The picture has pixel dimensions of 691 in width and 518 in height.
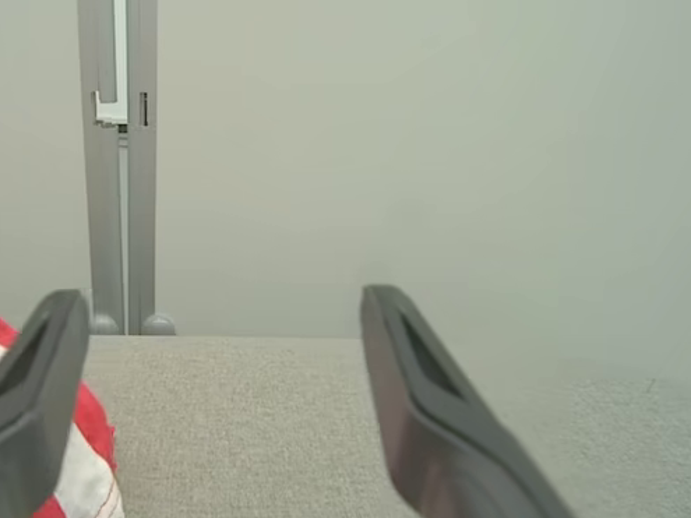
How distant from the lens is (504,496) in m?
0.076

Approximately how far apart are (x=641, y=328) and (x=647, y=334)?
0.010 metres

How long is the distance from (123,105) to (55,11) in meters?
0.116

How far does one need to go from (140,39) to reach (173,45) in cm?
3.5

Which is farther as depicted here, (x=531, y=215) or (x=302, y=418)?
(x=531, y=215)

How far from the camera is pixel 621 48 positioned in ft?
2.485

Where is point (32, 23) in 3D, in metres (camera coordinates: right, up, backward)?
(-0.313, 0.240, -0.647)

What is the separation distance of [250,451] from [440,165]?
479 mm

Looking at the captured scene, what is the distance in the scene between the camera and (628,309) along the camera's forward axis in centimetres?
86.6

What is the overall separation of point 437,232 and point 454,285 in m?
0.070

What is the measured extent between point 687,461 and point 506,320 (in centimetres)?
42.0

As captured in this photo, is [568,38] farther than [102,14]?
Yes

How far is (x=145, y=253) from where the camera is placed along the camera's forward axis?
0.766 meters

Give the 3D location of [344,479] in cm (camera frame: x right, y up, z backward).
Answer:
(-0.2, -11.4, -36.4)

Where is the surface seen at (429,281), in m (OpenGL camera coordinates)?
(0.092, -0.026, -0.827)

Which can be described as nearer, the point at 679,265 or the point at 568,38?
the point at 568,38

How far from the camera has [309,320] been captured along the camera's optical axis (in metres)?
0.825

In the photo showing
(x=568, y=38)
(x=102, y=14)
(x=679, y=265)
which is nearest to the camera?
(x=102, y=14)

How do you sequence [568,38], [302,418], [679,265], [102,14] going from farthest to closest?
1. [679,265]
2. [568,38]
3. [102,14]
4. [302,418]

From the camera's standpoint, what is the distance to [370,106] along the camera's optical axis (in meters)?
0.744

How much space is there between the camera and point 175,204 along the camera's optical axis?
751 millimetres

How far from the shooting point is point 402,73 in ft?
2.418

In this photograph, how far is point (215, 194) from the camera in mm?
755
